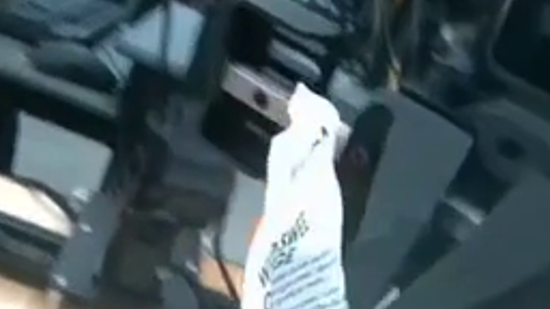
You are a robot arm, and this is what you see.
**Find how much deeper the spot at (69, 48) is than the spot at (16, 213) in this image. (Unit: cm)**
Just about 28.4 cm.

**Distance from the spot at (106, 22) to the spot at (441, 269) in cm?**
It comes to 102.8 cm.

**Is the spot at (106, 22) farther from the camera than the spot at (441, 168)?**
yes

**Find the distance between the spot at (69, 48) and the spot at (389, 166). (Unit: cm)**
Somewhere around 79.7 cm.

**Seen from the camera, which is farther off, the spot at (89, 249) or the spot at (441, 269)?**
The spot at (89, 249) is deeper.

